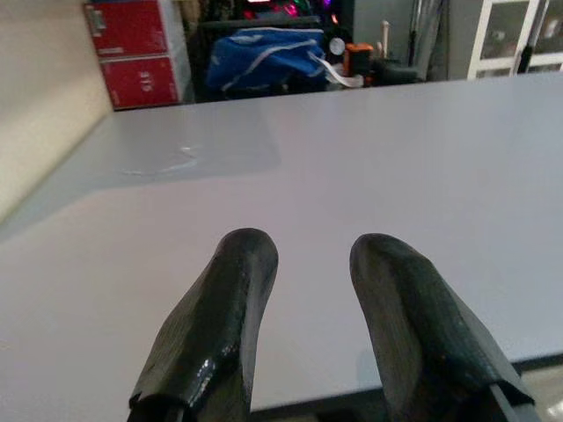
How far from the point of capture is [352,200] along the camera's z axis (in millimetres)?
374

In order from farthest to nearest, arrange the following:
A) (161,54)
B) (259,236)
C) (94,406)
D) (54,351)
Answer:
(161,54)
(54,351)
(94,406)
(259,236)

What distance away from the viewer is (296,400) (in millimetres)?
195

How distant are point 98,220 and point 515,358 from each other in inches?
14.76

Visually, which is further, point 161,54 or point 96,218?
point 161,54

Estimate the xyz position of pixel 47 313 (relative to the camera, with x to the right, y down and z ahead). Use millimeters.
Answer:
(-172, 74, 258)

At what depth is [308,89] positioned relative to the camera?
0.89m

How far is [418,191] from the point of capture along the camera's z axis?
15.07 inches

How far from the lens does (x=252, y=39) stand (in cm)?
84.4

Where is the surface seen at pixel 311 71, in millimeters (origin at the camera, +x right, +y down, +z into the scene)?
(64, -334, 858)

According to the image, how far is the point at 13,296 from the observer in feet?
0.91

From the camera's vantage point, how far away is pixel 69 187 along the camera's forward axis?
1.459ft

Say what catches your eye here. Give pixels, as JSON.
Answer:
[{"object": "tabletop", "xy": [352, 158]}]

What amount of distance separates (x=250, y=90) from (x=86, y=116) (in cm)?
38.0

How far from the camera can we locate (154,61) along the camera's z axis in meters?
0.78

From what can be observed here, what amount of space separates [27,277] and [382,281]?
32.4 cm

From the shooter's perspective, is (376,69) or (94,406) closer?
(94,406)

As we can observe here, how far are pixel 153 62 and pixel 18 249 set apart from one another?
1.883ft
